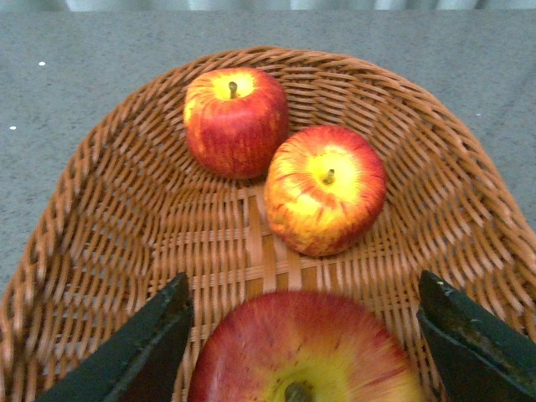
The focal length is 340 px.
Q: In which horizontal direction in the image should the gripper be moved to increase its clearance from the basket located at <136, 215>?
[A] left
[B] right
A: [B]
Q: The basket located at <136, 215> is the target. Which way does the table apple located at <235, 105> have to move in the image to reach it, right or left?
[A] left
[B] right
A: [A]
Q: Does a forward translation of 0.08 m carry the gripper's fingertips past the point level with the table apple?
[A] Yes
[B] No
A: [B]
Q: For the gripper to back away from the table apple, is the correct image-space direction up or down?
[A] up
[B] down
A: [B]
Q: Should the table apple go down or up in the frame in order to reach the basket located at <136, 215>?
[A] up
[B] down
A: [B]
